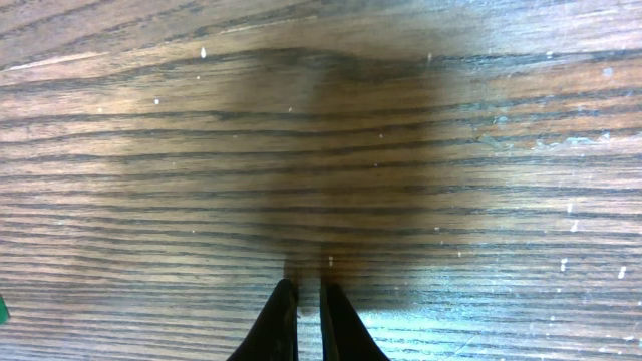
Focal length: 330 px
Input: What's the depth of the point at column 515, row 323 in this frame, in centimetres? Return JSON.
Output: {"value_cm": 8.9}
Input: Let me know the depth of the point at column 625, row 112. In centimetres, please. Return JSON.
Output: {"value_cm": 6.9}
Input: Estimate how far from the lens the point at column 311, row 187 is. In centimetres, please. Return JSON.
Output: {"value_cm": 8.8}
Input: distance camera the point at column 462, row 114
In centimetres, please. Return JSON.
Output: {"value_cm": 7.5}
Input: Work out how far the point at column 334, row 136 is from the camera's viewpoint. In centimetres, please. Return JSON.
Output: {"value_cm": 8.2}
